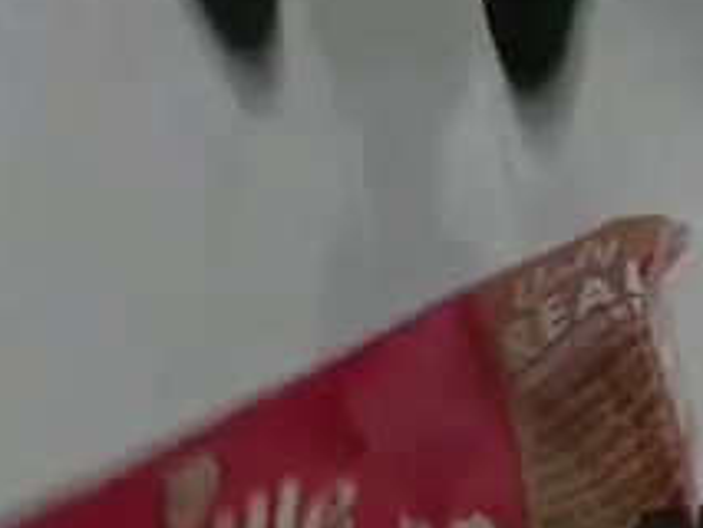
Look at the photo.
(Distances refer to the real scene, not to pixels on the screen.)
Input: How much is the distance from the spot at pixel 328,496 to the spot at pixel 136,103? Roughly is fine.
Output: 19 centimeters
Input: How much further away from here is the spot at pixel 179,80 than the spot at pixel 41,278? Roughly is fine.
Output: 5 centimeters
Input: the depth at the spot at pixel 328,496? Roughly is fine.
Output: 13 centimeters
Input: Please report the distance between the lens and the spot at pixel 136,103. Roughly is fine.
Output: 30 centimeters
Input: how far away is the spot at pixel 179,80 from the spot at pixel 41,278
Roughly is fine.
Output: 8 centimeters
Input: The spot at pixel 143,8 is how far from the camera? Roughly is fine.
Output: 33 centimeters
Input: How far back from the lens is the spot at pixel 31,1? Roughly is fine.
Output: 34 centimeters
